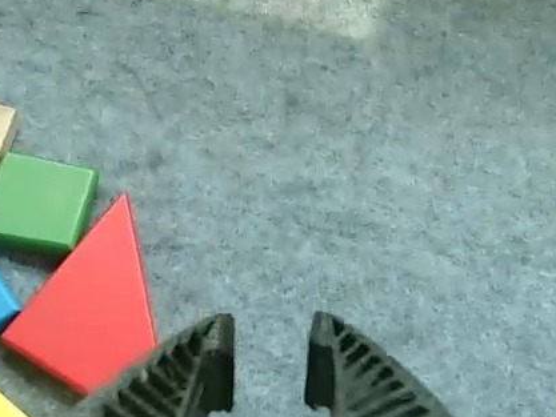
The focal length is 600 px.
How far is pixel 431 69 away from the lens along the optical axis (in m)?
0.305

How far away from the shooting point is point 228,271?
0.231m

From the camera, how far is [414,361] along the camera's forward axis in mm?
229

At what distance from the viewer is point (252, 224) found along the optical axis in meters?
0.243

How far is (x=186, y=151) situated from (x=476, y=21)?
18.3 centimetres

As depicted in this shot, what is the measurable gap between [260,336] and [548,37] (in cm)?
23.8

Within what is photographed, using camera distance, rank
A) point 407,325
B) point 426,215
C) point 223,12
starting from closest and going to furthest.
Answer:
point 407,325
point 426,215
point 223,12

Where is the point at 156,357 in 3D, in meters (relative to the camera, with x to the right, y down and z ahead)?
(-0.021, 0.026, 0.106)

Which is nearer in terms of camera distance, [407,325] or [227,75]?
[407,325]

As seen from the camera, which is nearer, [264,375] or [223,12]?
[264,375]

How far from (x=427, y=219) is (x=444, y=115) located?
60 mm

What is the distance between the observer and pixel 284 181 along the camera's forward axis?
0.838 ft

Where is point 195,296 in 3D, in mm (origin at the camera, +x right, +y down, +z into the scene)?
(-31, 33, 223)

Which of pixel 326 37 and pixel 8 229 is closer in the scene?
pixel 8 229

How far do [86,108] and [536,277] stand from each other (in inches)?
8.02

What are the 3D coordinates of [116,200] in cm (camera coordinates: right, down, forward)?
(-6.0, -0.3, 22.4)

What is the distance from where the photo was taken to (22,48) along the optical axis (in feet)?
0.854

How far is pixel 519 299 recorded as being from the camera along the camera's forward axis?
9.91 inches

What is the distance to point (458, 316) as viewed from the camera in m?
0.243

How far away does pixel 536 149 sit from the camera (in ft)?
0.960

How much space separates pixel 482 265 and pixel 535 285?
0.024 meters

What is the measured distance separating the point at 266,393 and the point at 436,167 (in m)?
0.131

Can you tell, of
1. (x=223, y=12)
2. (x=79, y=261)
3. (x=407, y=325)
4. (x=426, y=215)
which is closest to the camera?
(x=79, y=261)
